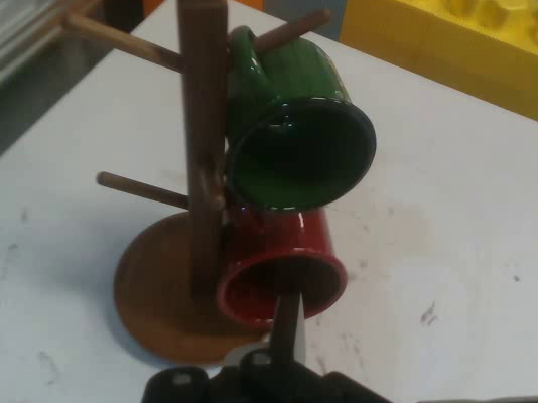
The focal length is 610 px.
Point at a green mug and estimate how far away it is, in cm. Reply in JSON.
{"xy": [300, 142], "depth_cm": 40.8}
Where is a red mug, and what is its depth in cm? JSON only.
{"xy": [276, 252], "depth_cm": 41.9}
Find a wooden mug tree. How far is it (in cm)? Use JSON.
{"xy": [166, 277], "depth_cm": 51.5}
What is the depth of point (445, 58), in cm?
104.0
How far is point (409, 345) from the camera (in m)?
0.528
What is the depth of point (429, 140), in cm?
67.5
